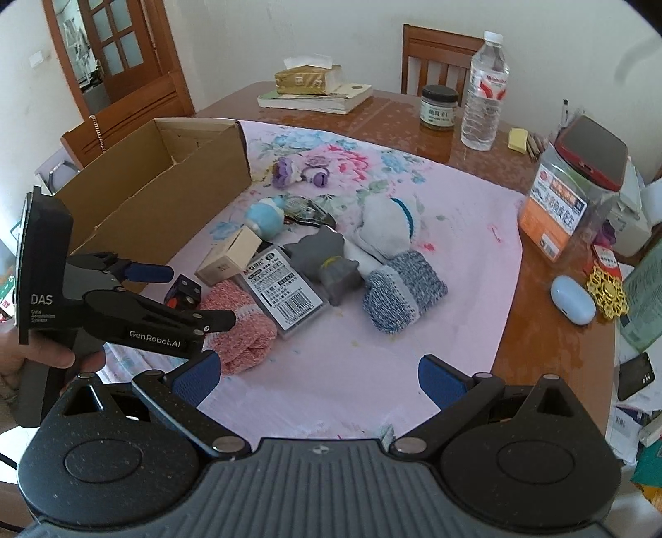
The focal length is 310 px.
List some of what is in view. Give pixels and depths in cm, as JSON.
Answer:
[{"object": "wooden table", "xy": [550, 331], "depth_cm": 25.1}, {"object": "white sock", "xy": [385, 228], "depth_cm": 29.8}]

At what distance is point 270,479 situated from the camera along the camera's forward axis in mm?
46

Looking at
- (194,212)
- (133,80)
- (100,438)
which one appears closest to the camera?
(100,438)

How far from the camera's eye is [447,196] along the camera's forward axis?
38.1cm

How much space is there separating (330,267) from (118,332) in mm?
182

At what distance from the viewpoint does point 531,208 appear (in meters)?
0.30

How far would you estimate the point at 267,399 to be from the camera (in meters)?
0.25

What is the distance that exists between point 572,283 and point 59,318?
447mm

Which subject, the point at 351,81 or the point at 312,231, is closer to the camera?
the point at 312,231

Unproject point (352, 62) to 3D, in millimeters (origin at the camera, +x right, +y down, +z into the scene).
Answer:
(153, -1075, 1206)

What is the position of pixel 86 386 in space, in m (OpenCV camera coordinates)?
(-0.069, 0.030, 0.068)

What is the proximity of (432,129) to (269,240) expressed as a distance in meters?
0.40

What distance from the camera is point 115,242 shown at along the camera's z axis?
0.894 feet

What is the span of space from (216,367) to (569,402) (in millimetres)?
128

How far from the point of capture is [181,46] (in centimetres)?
152.2

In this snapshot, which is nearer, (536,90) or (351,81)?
(536,90)

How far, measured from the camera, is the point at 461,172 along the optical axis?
415 mm

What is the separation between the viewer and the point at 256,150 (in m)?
0.50
